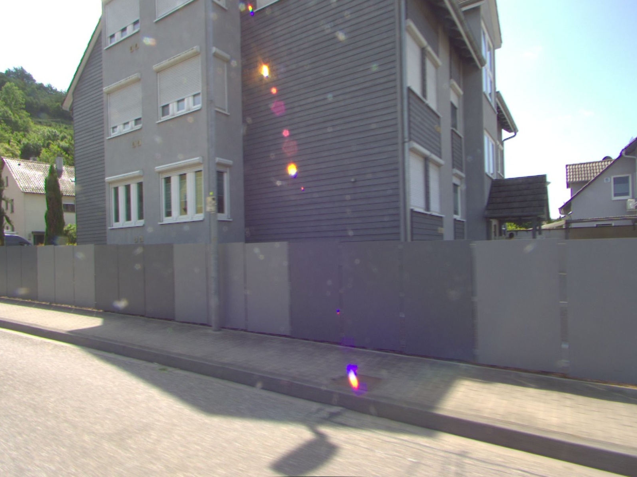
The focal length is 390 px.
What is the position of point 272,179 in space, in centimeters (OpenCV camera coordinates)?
(-116, -144, 999)

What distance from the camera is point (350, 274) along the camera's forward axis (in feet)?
18.0

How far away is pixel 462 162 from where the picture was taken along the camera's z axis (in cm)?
1274

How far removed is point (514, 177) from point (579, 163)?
1783 centimetres

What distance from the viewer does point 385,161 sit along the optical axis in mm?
8336

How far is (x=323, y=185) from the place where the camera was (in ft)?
30.1

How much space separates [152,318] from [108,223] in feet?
27.1

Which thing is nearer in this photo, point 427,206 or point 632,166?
point 427,206

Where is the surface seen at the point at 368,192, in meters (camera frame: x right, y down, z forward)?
(1.08, -0.95, 8.54)

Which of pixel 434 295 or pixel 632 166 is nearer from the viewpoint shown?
pixel 434 295

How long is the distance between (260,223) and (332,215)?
221 centimetres

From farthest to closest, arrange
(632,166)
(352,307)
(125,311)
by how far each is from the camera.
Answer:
1. (632,166)
2. (125,311)
3. (352,307)

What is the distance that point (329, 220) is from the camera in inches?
357

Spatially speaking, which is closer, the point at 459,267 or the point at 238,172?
the point at 459,267

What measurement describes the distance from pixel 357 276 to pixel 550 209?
11959 mm

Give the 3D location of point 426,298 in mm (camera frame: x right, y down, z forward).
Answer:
(1366, 730, 4920)

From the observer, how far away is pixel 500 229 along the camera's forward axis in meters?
15.2

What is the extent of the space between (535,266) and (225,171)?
7660 millimetres

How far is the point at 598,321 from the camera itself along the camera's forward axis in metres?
4.01

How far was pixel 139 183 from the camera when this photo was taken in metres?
11.3

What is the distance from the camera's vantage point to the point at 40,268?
33.4ft

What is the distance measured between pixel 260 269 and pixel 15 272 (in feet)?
29.1

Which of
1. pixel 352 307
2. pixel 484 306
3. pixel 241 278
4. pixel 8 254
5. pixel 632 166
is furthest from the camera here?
pixel 632 166
